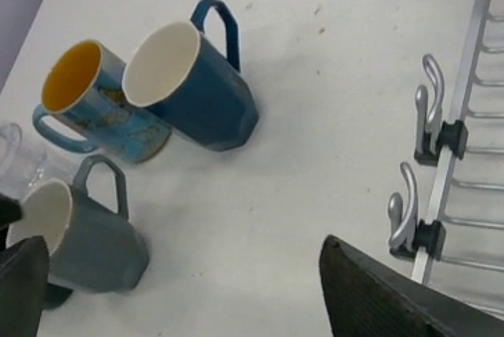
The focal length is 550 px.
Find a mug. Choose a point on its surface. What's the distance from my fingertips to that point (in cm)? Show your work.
Where the fingertips would meet: pixel (180, 232), depth ≈ 14.9 cm
Mug: pixel (179, 78), depth ≈ 43.4 cm
Ahead = object depth - fingertip depth = 43.4 - 14.9 = 28.5 cm
Right of the fingertips ≈ -0.4 cm
Down from the fingertips ≈ -8.8 cm
Total distance = √(ahead² + right² + down²) = √(28.5² + (-0.4)² + (-8.8)²) = 29.8 cm
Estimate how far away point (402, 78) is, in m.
0.432
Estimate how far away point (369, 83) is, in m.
0.450
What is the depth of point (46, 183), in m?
0.476
